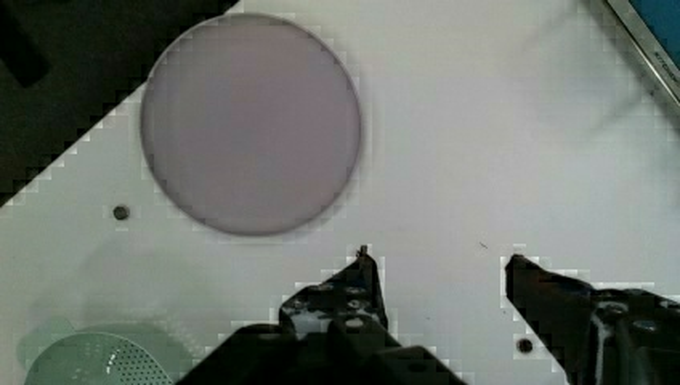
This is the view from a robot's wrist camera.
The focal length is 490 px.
I'd like to know the distance between point (404, 106) and point (459, 207). (Unit: m) Number only.
0.121
What's the distance from my viewpoint to point (589, 125) in m? Number only.
0.531
Find how much deeper point (103, 53) is than point (339, 202) in this image. (Unit: m) Number only.
0.727
In the actual world, point (103, 53) is how far from point (626, 183) in m? Number only.
1.206
I'd like the distance from the camera to point (626, 183). (Unit: m) Number only.
0.532
Tell me how far it is between point (589, 125) and point (265, 204). (Unit: m) Number only.
0.353
How far is point (265, 204) from where the picture was taken in m? Number only.
0.489
